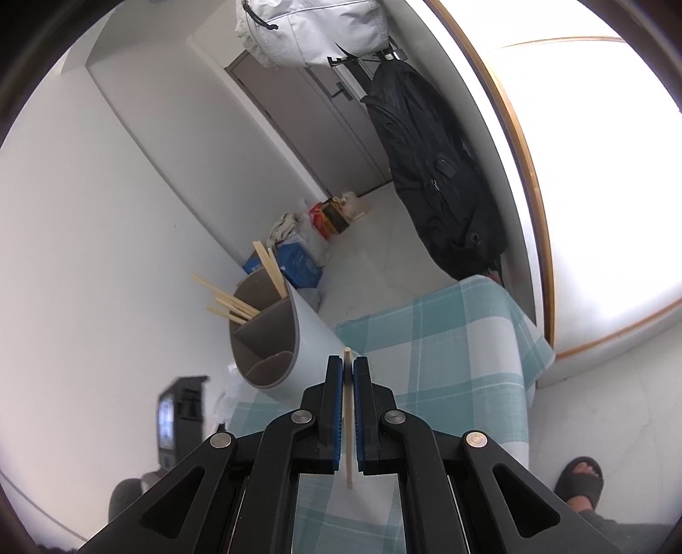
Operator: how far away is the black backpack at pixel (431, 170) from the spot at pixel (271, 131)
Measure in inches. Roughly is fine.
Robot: 95 in.
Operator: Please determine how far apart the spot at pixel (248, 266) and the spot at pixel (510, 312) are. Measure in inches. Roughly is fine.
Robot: 57 in.
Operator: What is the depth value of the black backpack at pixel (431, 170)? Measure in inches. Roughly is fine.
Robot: 14 in.
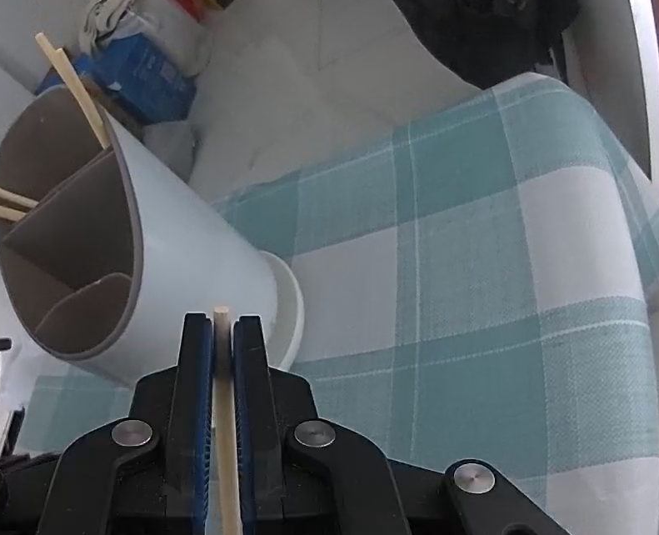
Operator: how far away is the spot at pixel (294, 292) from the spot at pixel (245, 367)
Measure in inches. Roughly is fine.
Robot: 7 in.
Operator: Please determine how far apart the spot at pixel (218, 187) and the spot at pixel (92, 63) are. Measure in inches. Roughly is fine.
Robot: 19 in.
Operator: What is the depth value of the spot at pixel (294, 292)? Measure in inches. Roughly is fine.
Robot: 11 in.
